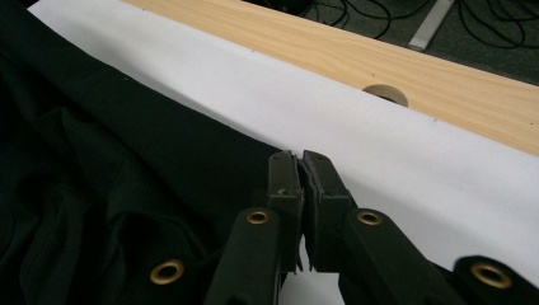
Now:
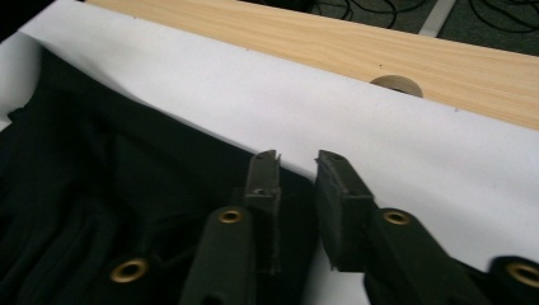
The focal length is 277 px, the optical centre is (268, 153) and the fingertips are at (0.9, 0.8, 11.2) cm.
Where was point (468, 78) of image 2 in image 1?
[448, 92]
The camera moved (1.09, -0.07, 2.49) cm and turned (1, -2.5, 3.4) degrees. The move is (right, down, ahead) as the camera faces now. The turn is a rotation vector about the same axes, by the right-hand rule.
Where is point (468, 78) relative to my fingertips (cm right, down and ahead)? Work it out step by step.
In image 1: (448, 92)
Lens distortion: small
With the camera's turn undone = (448, 92) rotated by (-1, 2.5, -3.4) degrees = (461, 84)
Disparity in x = 461 - 468 = -7 px, too small to triangulate
Depth ≈ 23.8 cm
Right of the camera ≈ 17.4 cm
Down from the camera ≈ -6.6 cm
From the fingertips = (right, down, depth) - fingertips = (17.4, -6.6, 23.8) - (0.9, 0.8, 11.2) = (16.5, -7.4, 12.6) cm
Is that point where the fingertips would close? no
